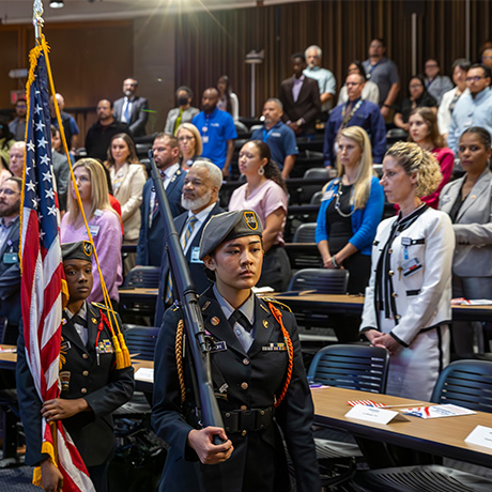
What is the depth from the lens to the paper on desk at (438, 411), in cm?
280.9
